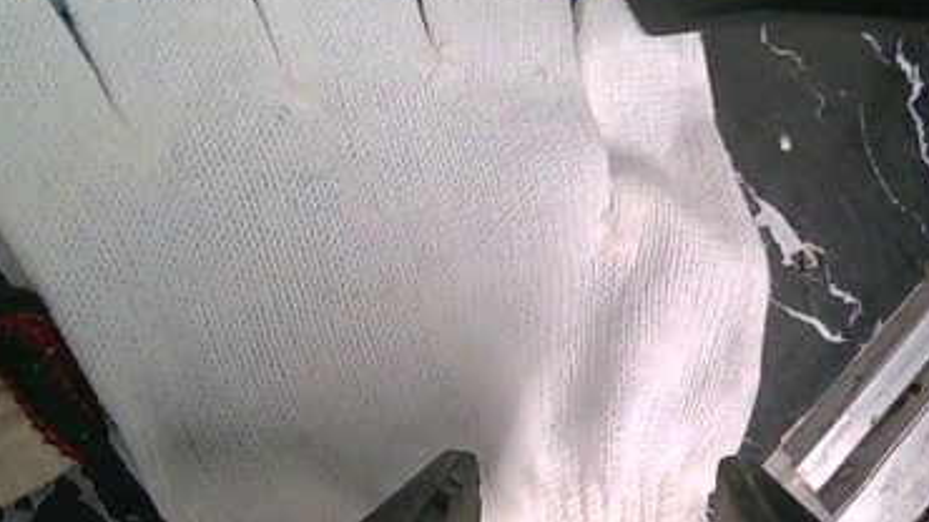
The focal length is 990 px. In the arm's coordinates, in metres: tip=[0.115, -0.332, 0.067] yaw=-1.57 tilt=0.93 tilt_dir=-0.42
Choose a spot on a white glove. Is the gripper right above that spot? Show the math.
White glove: pixel (350, 224)
Where the gripper would land: (493, 442)
Offset right in the image ≈ -0.027 m
Offset up in the image ≈ 0.040 m
Image right, in the arm's axes = (cos(yaw), sin(yaw)) = (cos(-1.57), sin(-1.57)) = (0.001, -1.000)
Image up, in the arm's axes = (-sin(yaw), cos(yaw)) = (1.000, 0.001)
Move = offset right × image right + offset up × image up = -0.027 × (0.001, -1.000) + 0.040 × (1.000, 0.001) = (0.040, 0.027) m
Target = tip + move = (0.115, -0.332) + (0.040, 0.027) = (0.155, -0.305) m
Distance to move = √(0.040² + 0.027²) = 0.048 m
Lined up (within 0.02 m)? 0.048 ≥ 0.02, so no
